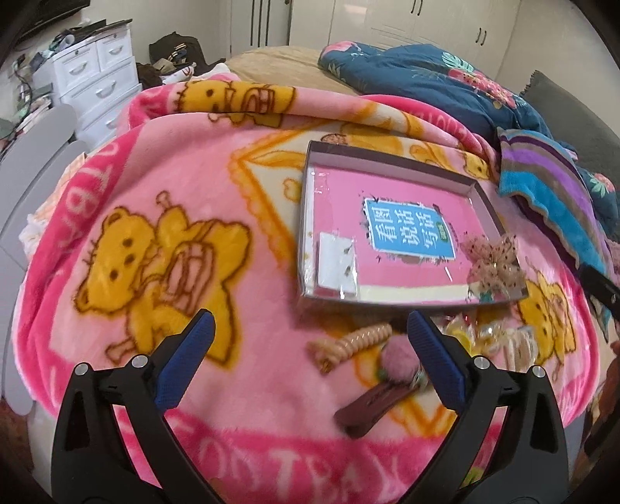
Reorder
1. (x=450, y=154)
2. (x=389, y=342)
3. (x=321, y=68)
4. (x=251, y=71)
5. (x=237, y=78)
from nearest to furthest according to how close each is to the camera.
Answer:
1. (x=389, y=342)
2. (x=450, y=154)
3. (x=237, y=78)
4. (x=251, y=71)
5. (x=321, y=68)

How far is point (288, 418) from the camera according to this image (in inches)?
5.96

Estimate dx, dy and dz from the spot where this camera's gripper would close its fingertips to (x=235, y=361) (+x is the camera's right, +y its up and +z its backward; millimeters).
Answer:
(-60, -58, -42)

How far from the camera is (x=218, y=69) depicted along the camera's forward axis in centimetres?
63.9

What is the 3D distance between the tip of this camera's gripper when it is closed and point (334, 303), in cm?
6.0

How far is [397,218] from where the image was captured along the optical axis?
29.5cm

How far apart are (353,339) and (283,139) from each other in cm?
32.4

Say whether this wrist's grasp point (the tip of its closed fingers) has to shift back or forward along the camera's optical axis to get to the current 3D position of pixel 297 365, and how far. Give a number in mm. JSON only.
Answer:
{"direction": "forward", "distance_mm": 51}

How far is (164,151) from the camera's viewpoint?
284 millimetres

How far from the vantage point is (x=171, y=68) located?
1060 mm

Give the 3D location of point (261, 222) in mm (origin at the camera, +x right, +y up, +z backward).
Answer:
(-54, 28, -265)

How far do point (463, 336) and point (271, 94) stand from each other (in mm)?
437

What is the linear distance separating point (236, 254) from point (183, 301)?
0.073m

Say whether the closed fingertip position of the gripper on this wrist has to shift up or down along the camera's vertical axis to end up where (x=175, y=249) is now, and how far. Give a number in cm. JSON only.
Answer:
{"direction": "up", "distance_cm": 3.3}

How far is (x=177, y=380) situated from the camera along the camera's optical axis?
0.068 metres

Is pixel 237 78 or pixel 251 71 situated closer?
pixel 237 78

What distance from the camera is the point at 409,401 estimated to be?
0.170 metres

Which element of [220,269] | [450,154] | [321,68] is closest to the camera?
[220,269]

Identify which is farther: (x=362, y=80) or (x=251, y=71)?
(x=251, y=71)

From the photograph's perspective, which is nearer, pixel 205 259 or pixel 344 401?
pixel 344 401

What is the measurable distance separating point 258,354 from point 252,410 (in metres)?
0.049

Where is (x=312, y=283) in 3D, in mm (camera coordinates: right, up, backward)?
(2, -33, -220)

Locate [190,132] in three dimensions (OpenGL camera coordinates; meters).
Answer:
(-0.185, 0.179, -0.308)

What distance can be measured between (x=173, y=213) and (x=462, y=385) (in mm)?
306

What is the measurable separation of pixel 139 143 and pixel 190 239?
172 mm

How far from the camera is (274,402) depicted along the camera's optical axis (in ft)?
0.520

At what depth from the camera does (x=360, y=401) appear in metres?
0.162
